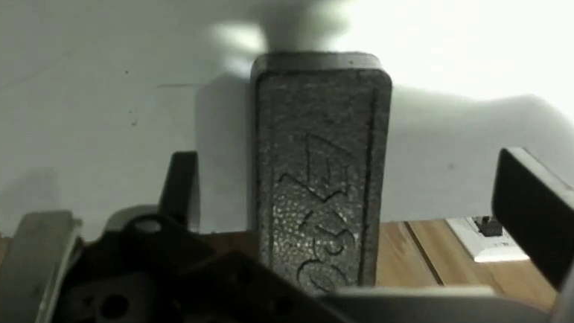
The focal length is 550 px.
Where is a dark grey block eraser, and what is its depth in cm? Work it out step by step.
Pixel: (323, 143)
Edges: (253, 172), (382, 174)
Size in the image = √((382 - 253)² + (174 - 172)²) = 129 px
Actual size ≈ 5.2 cm
Distance = focal length · actual size / size in the image = 550 · 5.2 / 129 = 22.2 cm
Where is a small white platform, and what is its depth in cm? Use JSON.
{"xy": [74, 53], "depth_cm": 22.6}
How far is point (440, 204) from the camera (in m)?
0.244
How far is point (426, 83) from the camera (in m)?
0.227
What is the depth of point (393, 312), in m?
0.091
